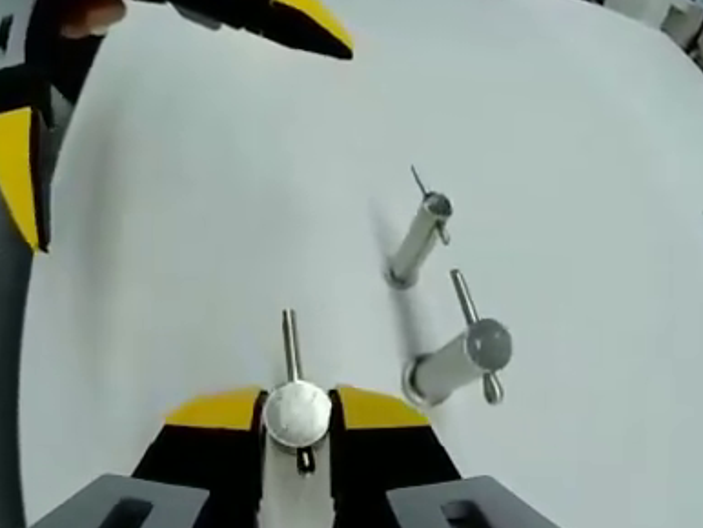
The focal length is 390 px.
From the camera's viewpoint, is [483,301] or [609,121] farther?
[609,121]

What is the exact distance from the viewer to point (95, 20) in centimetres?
14.1

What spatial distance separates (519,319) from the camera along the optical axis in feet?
0.663

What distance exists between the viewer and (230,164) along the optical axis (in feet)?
0.733

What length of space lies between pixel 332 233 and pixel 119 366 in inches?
5.19

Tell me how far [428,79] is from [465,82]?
0.035 meters

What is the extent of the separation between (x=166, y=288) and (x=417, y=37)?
32.0cm

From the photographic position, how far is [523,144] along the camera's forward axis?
27.0 cm

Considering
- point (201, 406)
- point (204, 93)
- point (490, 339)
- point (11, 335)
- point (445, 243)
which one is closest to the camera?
point (201, 406)

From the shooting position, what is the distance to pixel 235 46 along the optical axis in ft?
0.939

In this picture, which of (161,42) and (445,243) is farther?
(161,42)

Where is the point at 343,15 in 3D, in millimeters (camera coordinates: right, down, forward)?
(0, -249, 332)

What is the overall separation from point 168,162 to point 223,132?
0.043 m

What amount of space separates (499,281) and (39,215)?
21.8 cm

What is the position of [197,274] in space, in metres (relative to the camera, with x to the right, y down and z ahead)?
(-0.079, 0.006, 0.188)

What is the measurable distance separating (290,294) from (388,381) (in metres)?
0.065

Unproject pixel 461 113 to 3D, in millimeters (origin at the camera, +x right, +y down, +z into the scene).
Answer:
(89, -113, 276)

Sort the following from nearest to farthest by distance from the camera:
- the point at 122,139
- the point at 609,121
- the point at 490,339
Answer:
the point at 490,339 → the point at 122,139 → the point at 609,121

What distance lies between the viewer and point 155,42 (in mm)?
282

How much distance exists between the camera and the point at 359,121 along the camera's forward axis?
0.256 meters

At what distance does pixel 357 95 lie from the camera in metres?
0.269

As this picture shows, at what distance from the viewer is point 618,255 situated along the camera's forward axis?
0.235m

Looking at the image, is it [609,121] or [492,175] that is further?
[609,121]
